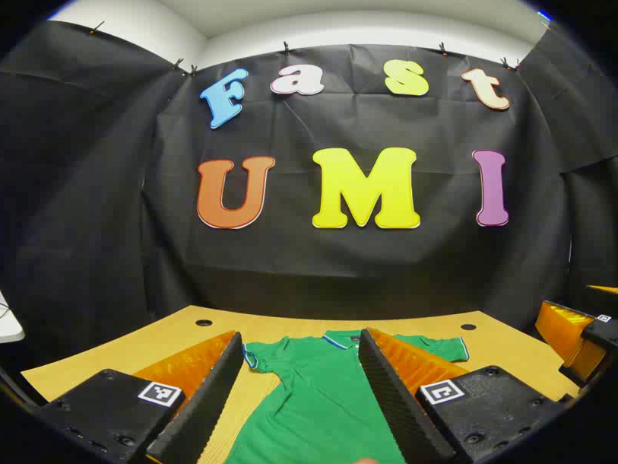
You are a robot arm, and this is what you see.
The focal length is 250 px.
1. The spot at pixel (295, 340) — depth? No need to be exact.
57 centimeters.
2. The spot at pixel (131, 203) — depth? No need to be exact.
76 centimeters.
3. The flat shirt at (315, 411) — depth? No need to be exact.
29 centimeters.
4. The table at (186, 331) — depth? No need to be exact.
56 centimeters.
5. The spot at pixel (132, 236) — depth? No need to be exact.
76 centimeters.
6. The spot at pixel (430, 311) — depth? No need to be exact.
70 centimeters.
